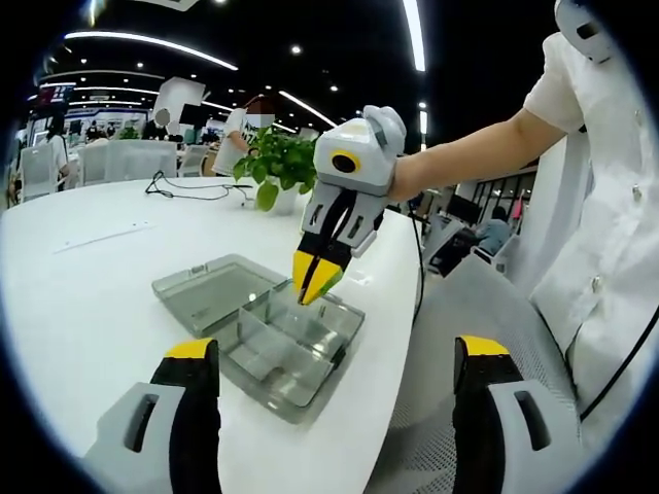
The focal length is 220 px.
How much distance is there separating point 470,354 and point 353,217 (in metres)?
0.163

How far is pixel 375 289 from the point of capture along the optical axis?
43.6 cm

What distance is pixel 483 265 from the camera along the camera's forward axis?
1.041 ft

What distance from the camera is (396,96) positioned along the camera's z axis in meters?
3.341

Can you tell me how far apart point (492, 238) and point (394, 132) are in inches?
91.24

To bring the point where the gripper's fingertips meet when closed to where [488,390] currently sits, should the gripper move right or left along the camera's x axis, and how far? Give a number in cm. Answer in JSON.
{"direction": "right", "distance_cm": 5.4}

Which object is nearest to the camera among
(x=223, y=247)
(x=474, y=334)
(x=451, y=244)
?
(x=474, y=334)

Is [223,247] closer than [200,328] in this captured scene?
No

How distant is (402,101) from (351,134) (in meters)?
4.482

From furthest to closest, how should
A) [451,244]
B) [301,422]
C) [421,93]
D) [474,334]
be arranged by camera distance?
[421,93] → [451,244] → [474,334] → [301,422]

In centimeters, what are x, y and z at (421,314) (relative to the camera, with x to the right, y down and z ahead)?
(16.9, 13.2, 38.0)

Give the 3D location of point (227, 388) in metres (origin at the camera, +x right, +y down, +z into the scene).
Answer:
(-0.102, 0.136, 0.155)

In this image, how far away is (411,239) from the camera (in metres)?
1.001

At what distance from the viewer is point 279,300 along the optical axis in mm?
280

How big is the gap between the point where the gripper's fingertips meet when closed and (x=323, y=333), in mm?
169

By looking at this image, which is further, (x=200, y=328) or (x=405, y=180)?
(x=405, y=180)

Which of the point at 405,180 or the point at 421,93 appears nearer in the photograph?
the point at 405,180

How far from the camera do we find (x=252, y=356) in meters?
0.205

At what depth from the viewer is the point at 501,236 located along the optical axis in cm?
176.9

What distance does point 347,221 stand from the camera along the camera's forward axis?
0.719 ft

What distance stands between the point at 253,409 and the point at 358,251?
0.182 metres

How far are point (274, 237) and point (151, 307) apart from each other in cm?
36.4

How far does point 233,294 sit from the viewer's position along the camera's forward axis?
257 millimetres

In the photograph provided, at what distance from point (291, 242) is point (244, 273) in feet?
0.783

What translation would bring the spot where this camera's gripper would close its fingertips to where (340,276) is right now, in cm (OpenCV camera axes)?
(0.2, -3.0, 8.6)

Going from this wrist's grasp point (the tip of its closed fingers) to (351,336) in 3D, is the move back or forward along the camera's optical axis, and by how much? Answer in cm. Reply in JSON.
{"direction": "forward", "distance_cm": 10.6}

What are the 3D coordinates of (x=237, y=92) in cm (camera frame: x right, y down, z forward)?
(-244.0, -388.1, 404.5)
